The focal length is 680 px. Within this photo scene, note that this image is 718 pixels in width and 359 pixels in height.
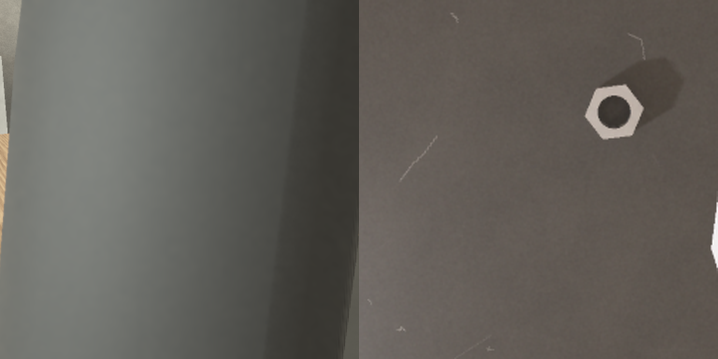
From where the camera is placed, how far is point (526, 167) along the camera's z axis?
22.8cm

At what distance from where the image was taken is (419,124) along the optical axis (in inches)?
9.05

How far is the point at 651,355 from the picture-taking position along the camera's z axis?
0.234 meters

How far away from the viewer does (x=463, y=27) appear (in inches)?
8.76
